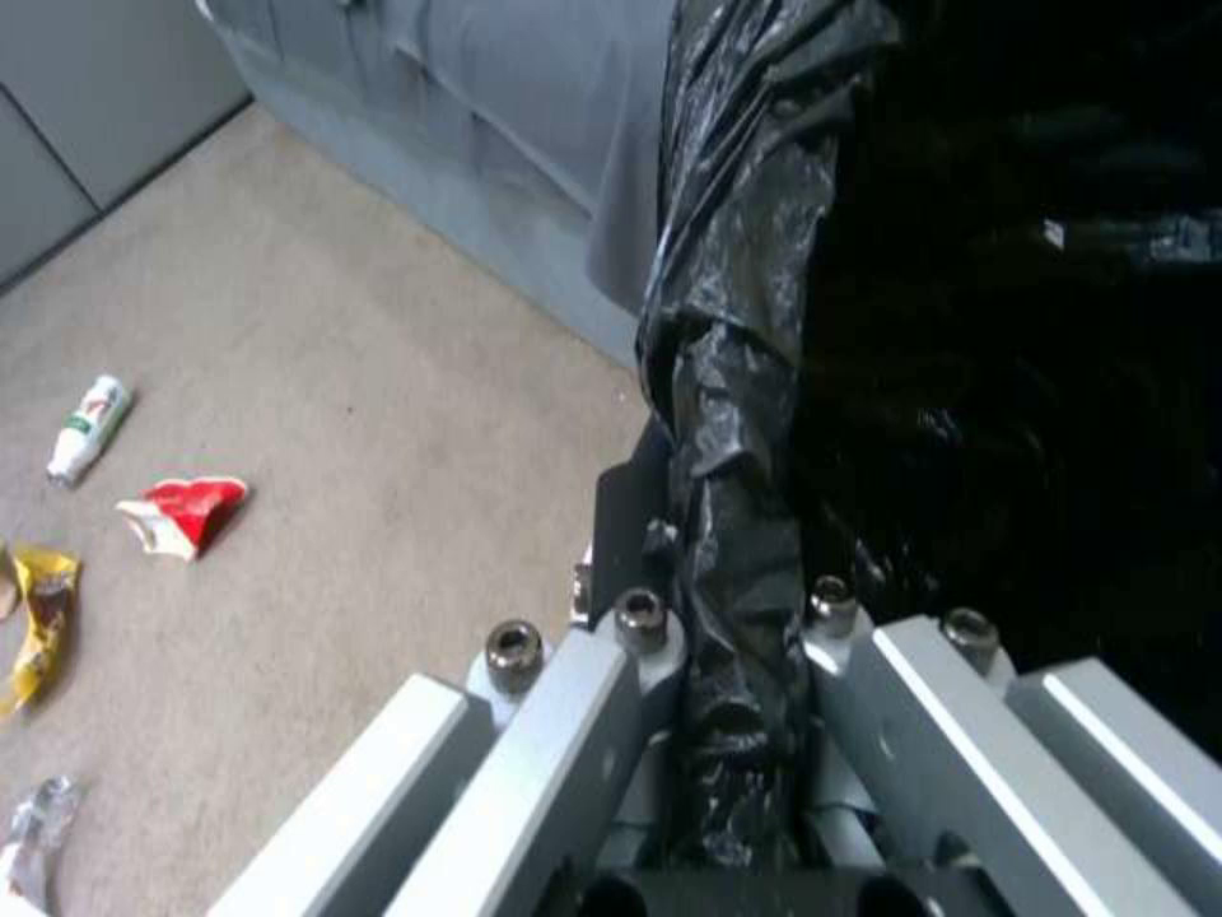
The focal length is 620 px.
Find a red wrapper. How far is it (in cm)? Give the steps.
Position in the image: (185, 512)
Endpoints: (139, 539), (245, 484)
Size in pixels = √((245 − 139)² + (539 − 484)²) = 119 px
Physical size ≈ 13.9 cm
Distance = focal length × physical size / size in pixels = 620 × 13.9 / 119 = 72.4 cm
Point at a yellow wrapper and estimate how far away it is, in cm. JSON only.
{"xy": [38, 619], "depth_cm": 73.7}
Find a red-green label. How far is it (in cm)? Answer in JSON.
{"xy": [85, 428], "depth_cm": 90.0}
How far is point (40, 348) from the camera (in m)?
1.136
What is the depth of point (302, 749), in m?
0.581
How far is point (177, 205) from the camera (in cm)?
128.9
